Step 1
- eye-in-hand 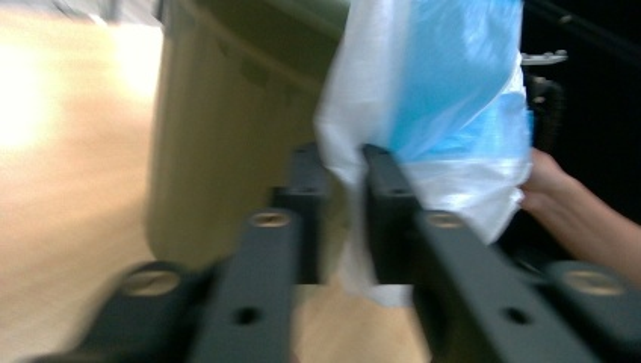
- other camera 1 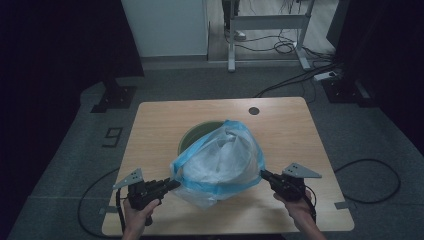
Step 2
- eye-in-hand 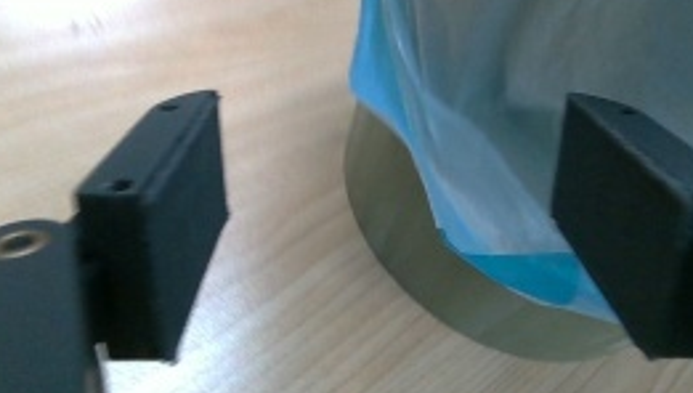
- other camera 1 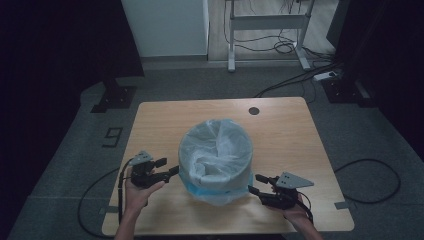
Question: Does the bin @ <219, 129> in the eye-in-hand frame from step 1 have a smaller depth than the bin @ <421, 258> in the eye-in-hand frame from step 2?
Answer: yes

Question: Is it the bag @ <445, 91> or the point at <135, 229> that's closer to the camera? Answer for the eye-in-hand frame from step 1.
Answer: the bag @ <445, 91>

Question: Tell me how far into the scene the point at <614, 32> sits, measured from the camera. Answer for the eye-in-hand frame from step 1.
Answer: 93.6 cm

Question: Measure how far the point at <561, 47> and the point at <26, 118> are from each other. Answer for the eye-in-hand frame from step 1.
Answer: 128.8 cm

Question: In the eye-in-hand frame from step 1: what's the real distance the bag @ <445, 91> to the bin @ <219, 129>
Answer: 9.9 cm

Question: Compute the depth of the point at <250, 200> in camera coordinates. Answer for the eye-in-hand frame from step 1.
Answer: 16.7 cm

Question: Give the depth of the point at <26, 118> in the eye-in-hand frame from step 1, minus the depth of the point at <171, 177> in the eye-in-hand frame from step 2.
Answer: 19.2 cm

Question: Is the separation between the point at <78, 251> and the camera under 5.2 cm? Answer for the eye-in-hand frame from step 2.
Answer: no

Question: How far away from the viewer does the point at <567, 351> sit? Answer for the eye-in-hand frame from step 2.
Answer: 21.5 cm

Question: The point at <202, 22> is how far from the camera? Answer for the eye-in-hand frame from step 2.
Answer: 28.3 cm

